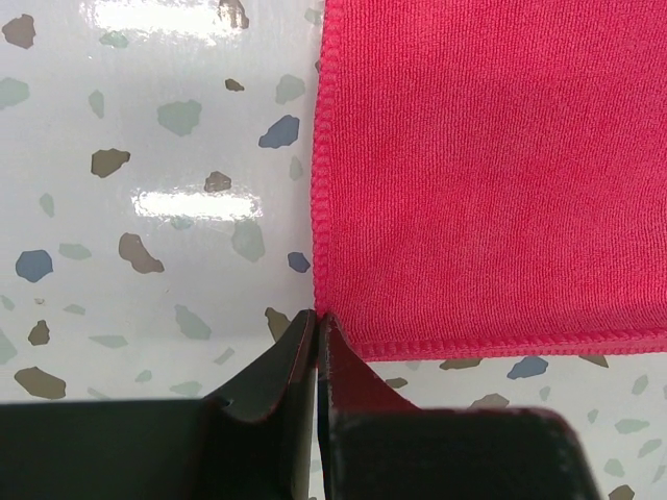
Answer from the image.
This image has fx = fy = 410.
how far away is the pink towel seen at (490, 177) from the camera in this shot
145 mm
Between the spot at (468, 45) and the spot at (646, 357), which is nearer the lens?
the spot at (468, 45)
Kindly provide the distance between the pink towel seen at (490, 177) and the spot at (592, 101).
42 mm
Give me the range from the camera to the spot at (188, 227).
153 mm
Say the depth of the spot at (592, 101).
138 mm
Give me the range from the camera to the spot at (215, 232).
155 mm
